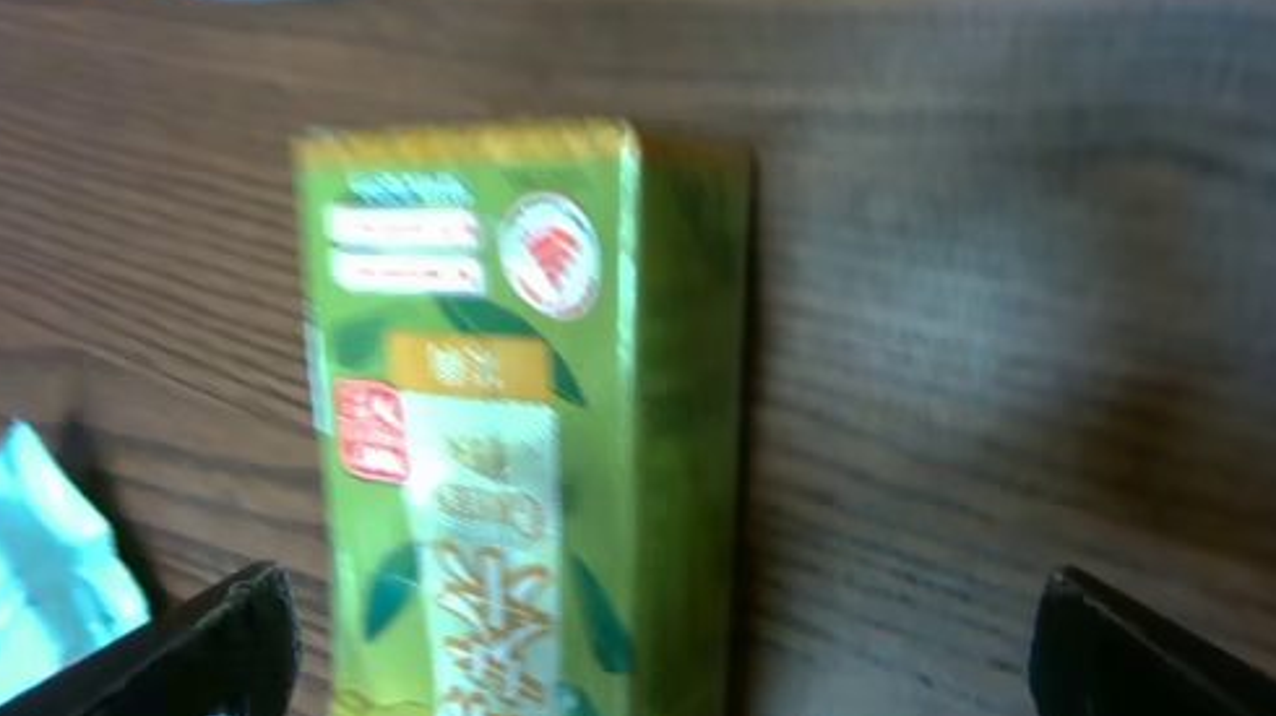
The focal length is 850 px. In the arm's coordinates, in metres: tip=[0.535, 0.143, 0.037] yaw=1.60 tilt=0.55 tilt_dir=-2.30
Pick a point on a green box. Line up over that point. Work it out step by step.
Green box: pixel (524, 251)
Where the gripper would land: (733, 541)
Gap right in the picture ≈ -0.020 m
Gap up in the picture ≈ 0.041 m
Picture right, in the arm's axes = (cos(yaw), sin(yaw)) = (cos(1.60), sin(1.60)) = (-0.029, 1.000)
Picture up, in the arm's axes = (-sin(yaw), cos(yaw)) = (-1.000, -0.029)
Move = gap right × picture right + gap up × picture up = -0.020 × (-0.029, 1.000) + 0.041 × (-1.000, -0.029) = (-0.040, -0.021) m
Goal = tip + move = (0.535, 0.143) + (-0.040, -0.021) = (0.495, 0.122) m
Distance to move = √((-0.040)² + (-0.021)²) = 0.045 m
Lined up before the move (within 0.02 m)? 0.045 ≥ 0.02, so no
